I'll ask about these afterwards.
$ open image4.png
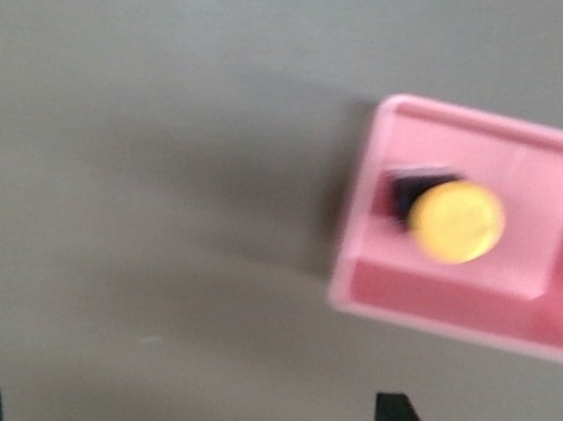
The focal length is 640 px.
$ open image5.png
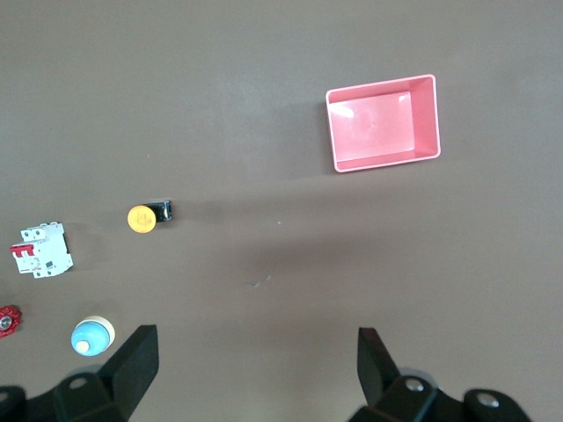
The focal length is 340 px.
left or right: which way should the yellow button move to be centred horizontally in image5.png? Right.
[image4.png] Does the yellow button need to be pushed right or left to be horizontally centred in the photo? Left.
